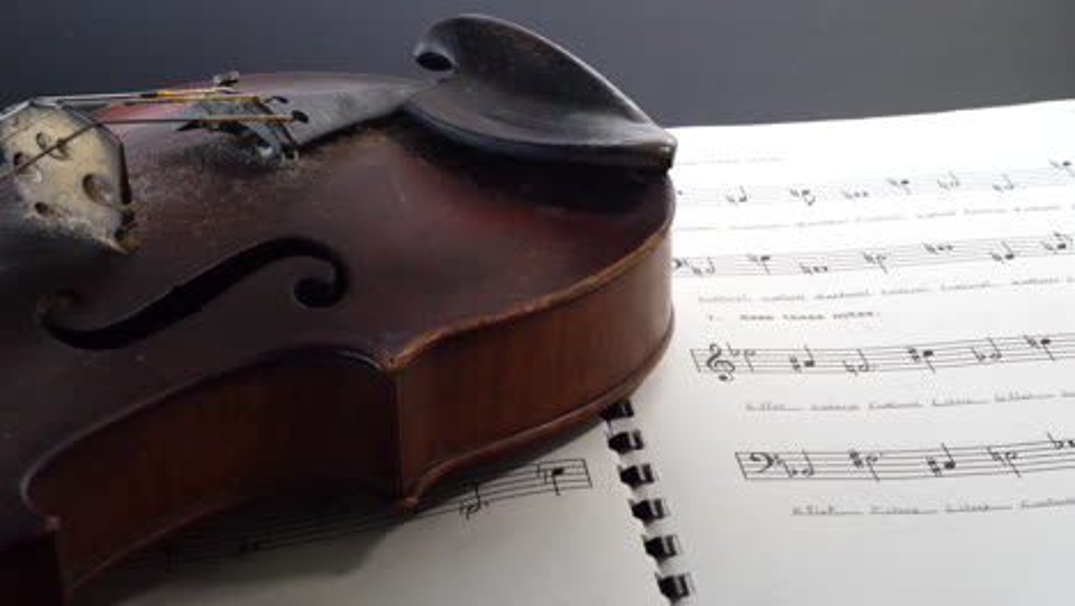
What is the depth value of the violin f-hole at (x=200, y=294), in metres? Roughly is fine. About 0.46m.
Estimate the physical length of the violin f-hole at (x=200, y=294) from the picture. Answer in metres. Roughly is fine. My estimate is 0.07m.
